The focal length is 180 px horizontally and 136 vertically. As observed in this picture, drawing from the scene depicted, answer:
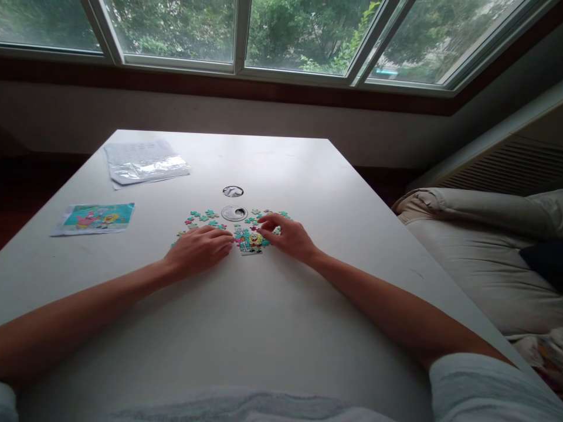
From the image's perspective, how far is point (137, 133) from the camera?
0.631 meters

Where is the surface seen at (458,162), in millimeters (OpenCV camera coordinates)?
(1409, -526, 1842)

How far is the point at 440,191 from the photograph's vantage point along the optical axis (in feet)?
4.279

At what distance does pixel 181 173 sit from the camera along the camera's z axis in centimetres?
52.3

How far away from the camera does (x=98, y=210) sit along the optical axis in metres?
0.369

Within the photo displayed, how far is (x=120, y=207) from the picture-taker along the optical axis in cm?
39.3

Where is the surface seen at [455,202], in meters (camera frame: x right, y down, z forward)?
(0.935, -0.064, 1.240)

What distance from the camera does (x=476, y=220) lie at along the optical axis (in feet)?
4.221

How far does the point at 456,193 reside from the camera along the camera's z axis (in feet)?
4.179

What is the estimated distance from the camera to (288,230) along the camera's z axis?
0.358 metres

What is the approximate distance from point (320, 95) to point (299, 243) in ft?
5.652

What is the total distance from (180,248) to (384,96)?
6.547 ft

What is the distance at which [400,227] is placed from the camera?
577 mm

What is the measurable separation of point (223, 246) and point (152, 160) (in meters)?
0.480

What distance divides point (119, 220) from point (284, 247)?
390 millimetres

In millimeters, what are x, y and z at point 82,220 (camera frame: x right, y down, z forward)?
(-463, 30, 340)
